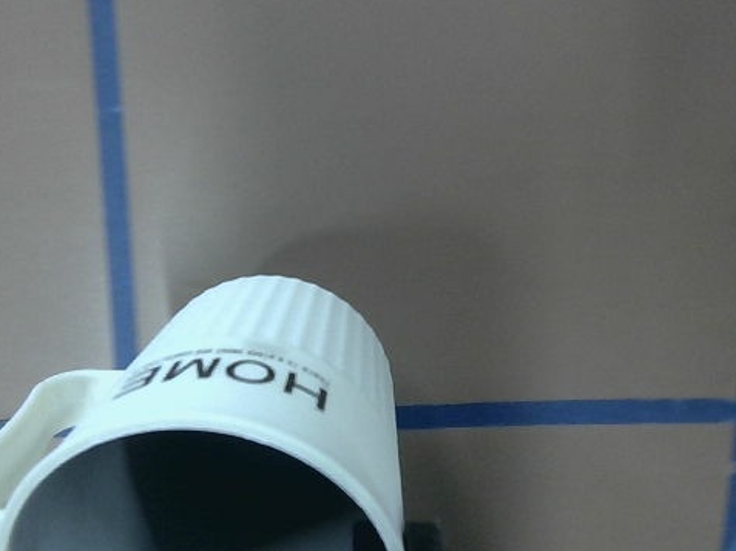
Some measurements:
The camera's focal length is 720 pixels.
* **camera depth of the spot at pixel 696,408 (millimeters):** 268
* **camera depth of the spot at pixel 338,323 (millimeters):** 182
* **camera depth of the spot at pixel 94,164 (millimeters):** 239
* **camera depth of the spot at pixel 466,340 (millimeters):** 258
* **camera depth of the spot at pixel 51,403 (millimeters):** 211
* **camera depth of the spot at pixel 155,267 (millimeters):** 246
